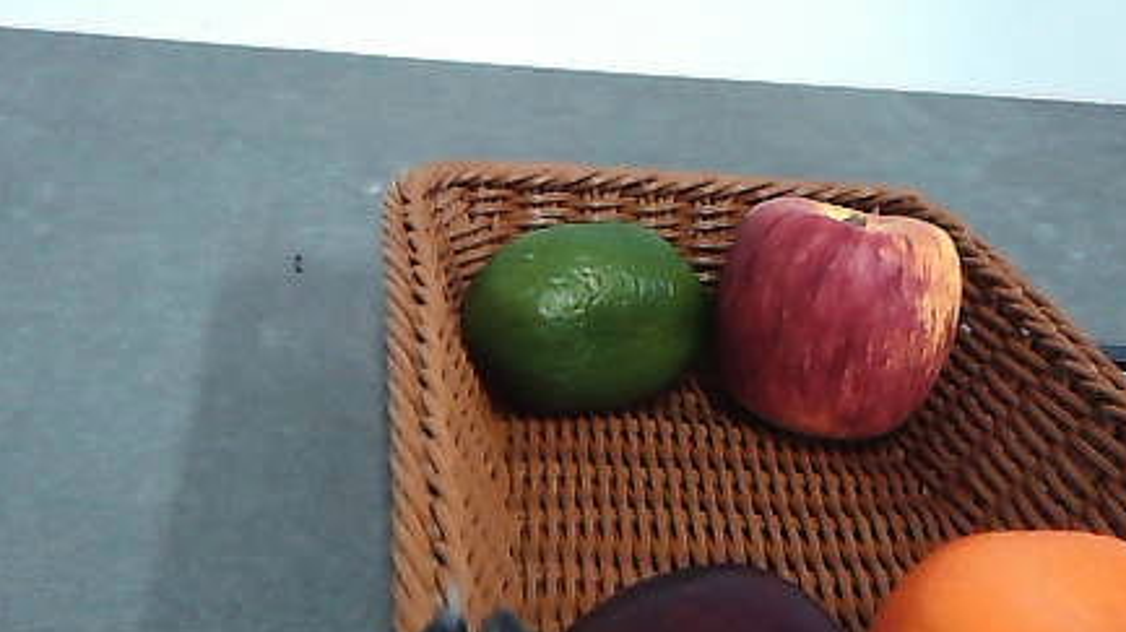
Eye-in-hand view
- The brown wicker basket — depth? Use a full sentence.
- The range from the camera to the brown wicker basket is 327 millimeters.
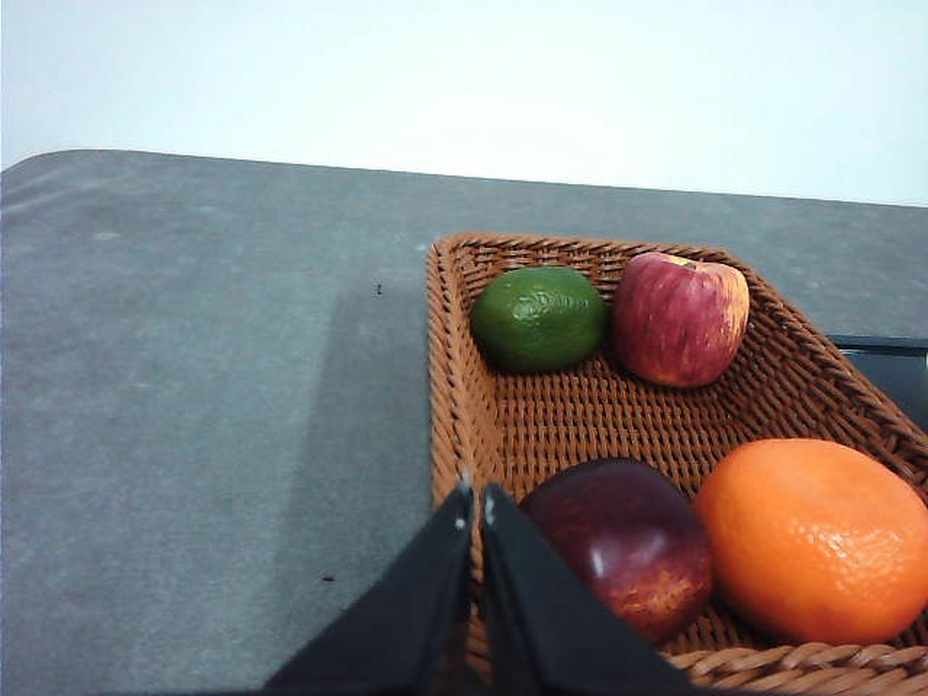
- The red apple seen at [677, 308] — depth? Use a full sentence.
- The range from the camera to the red apple seen at [677, 308] is 334 millimeters.
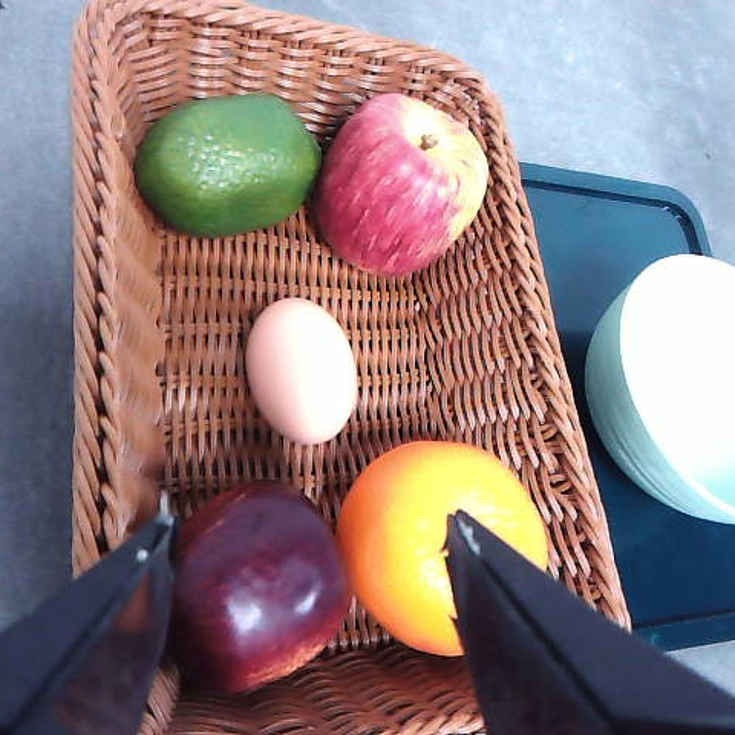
- The basket — depth? Use a full sentence.
- The range from the camera to the basket is 328 millimeters.
